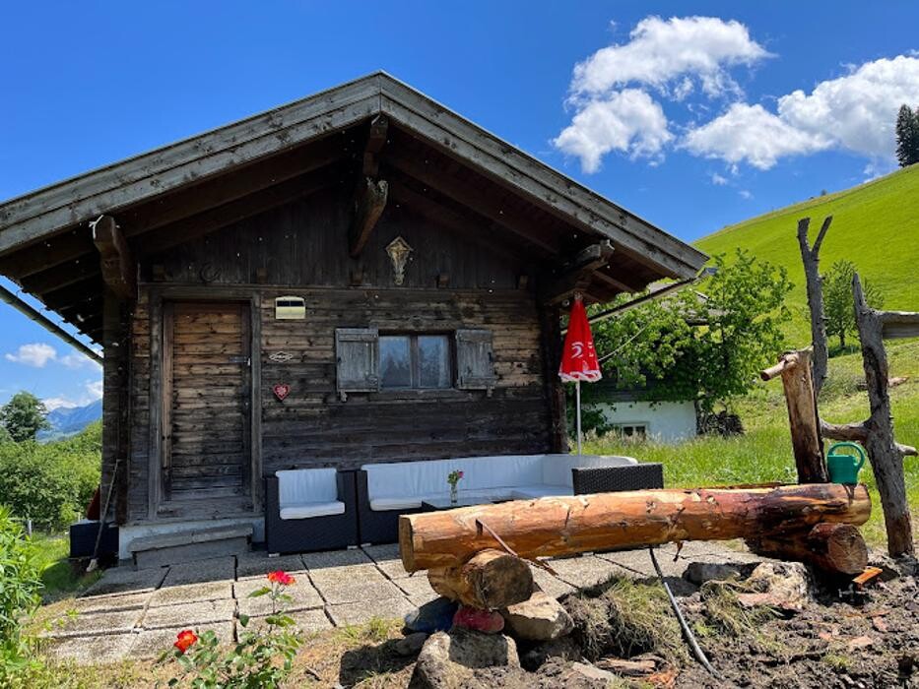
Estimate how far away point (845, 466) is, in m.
4.430
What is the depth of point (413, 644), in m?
3.219
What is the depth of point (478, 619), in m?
3.184
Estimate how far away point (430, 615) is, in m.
3.473
